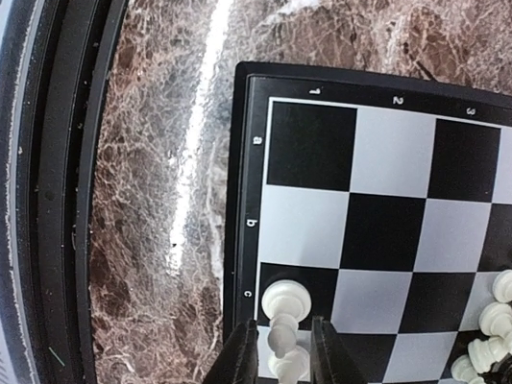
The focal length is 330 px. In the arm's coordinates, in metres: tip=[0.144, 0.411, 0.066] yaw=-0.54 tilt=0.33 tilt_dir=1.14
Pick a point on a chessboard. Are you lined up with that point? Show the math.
Chessboard: at (384, 192)
Going straight down, the gripper lands at: (287, 294)
Gap right in the picture ≈ 0.037 m
Gap up in the picture ≈ 0.038 m
Picture right, in the arm's axes = (cos(yaw), sin(yaw)) = (cos(-0.54), sin(-0.54)) = (0.858, -0.514)
Picture up, in the arm's axes = (-sin(yaw), cos(yaw)) = (0.514, 0.858)
Move = gap right × picture right + gap up × picture up = 0.037 × (0.858, -0.514) + 0.038 × (0.514, 0.858) = (0.051, 0.014) m
Target = tip + move = (0.144, 0.411) + (0.051, 0.014) = (0.195, 0.425) m
Distance to move = √(0.051² + 0.014²) = 0.053 m
Lined up (within 0.02 m)? 0.053 ≥ 0.02, so no
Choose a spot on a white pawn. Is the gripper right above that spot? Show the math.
White pawn: at (508, 290)
Going straight down, the gripper lands at: (287, 294)
Gap right in the picture ≈ 0.096 m
Gap up in the picture ≈ -0.005 m
Picture right, in the arm's axes = (cos(yaw), sin(yaw)) = (cos(-0.54), sin(-0.54)) = (0.858, -0.514)
Picture up, in the arm's axes = (-sin(yaw), cos(yaw)) = (0.514, 0.858)
Move = gap right × picture right + gap up × picture up = 0.096 × (0.858, -0.514) + (-0.005) × (0.514, 0.858) = (0.080, -0.054) m
Target = tip + move = (0.144, 0.411) + (0.080, -0.054) = (0.224, 0.357) m
Distance to move = √(0.080² + (-0.054)²) = 0.097 m
Lined up (within 0.02 m)? 0.097 ≥ 0.02, so no
